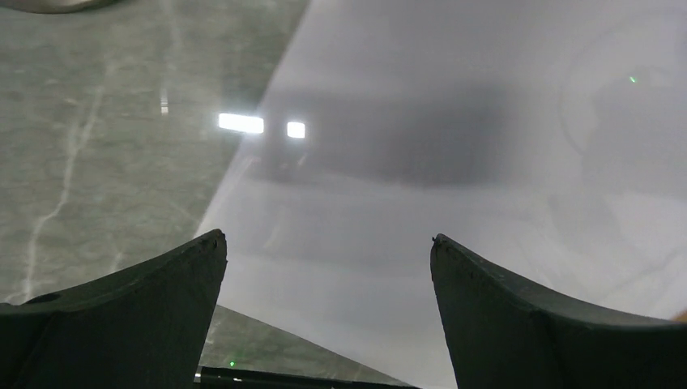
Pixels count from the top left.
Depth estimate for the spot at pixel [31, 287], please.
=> The camera is 8.6 inches from the spot at pixel [31, 287].
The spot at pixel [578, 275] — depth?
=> Its depth is about 8.5 inches.
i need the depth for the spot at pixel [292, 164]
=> Approximately 7.0 inches.
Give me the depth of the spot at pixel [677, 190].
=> It's roughly 7.3 inches from the lens.
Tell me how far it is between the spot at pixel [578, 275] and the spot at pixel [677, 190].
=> About 2.7 inches, straight-line.
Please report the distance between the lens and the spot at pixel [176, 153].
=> Depth: 6.8 inches.
